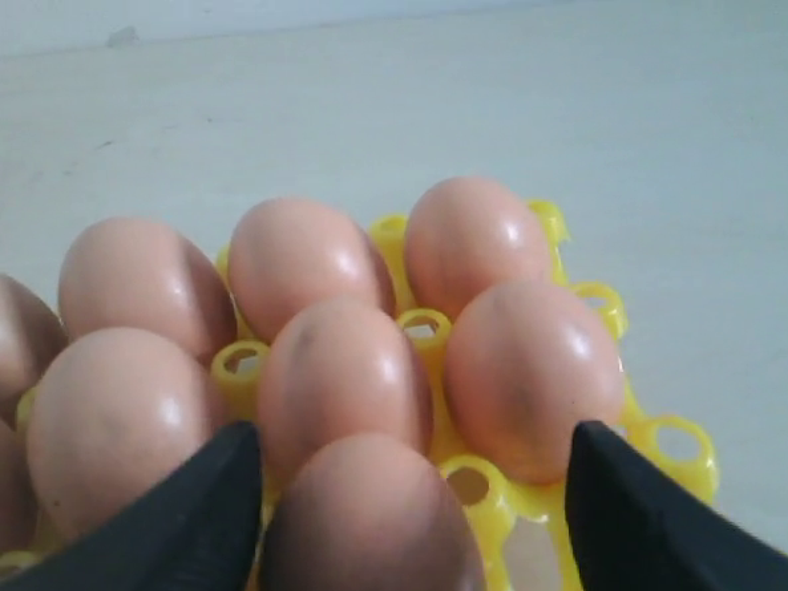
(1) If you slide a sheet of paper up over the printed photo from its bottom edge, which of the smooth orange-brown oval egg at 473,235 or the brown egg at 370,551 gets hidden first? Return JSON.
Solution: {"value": "the brown egg"}
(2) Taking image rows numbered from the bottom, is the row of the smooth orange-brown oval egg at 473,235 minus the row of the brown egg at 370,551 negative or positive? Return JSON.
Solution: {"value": "positive"}
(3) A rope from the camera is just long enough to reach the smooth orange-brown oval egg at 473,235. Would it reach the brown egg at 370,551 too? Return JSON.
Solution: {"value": "yes"}
